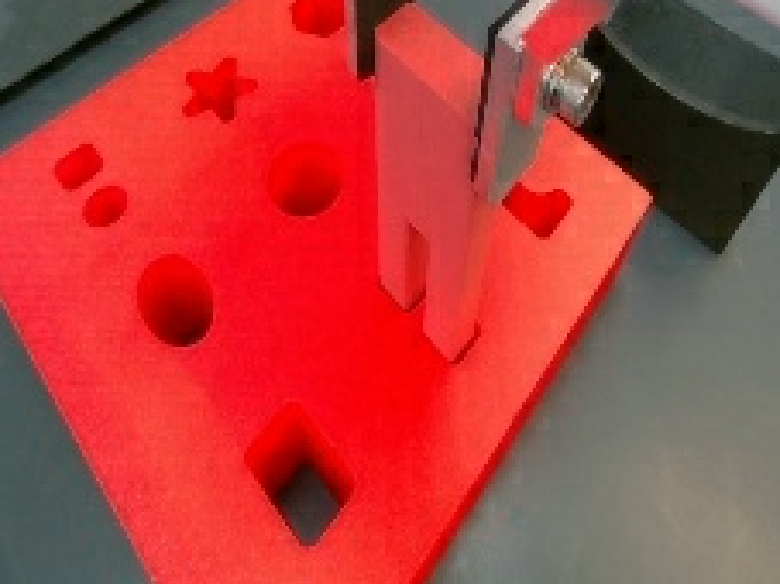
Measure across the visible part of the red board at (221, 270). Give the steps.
True size ≈ 23.1 cm
Opposite edges: (38, 135), (488, 468)
Apparent size = √((488 - 38)² + (468 - 135)²) = 560 px
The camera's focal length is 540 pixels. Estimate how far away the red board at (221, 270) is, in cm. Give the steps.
Depth = focal length · true size / apparent size = 540 · 23.1 / 560 = 22.3 cm
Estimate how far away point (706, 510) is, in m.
0.236
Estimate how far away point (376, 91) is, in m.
0.155
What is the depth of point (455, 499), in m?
0.185
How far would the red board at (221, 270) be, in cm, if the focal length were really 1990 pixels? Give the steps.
Depth = focal length · true size / apparent size = 1990 · 23.1 / 560 = 82.1 cm
